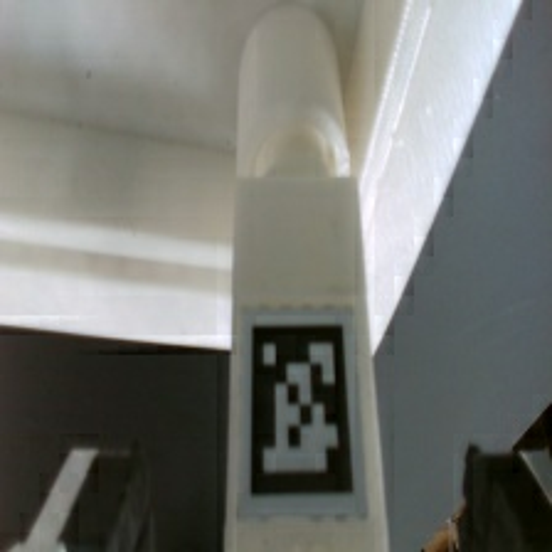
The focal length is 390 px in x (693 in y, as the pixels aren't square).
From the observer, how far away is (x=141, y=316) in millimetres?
144

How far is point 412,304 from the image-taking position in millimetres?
192

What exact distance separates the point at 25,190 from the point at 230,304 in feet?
0.225

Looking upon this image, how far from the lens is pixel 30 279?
0.434 feet

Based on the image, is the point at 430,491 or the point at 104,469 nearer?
the point at 104,469

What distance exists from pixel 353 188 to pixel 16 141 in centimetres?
11.1

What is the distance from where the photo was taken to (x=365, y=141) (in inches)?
4.34

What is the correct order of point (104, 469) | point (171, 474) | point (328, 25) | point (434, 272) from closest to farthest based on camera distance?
point (104, 469), point (328, 25), point (434, 272), point (171, 474)

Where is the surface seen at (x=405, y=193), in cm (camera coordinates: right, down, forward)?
(3.8, -1.3, 11.7)

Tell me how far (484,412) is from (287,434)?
21.2 centimetres

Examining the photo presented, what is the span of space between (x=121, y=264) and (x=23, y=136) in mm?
41

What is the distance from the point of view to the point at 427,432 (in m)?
0.258

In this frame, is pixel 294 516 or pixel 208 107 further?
pixel 208 107

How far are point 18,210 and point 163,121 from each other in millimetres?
47

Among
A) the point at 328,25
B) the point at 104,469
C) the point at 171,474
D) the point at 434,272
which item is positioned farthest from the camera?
the point at 171,474

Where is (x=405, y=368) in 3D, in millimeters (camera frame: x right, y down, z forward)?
(71, 31, 219)

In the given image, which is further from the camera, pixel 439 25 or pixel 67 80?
pixel 67 80

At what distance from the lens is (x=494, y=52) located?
96 millimetres

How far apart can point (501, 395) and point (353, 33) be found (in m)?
0.183

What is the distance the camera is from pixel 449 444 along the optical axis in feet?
0.879

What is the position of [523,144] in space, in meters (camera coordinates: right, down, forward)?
(0.093, -0.027, 0.149)

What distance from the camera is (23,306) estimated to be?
13.8 cm

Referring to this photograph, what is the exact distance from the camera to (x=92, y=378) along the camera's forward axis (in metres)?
0.211
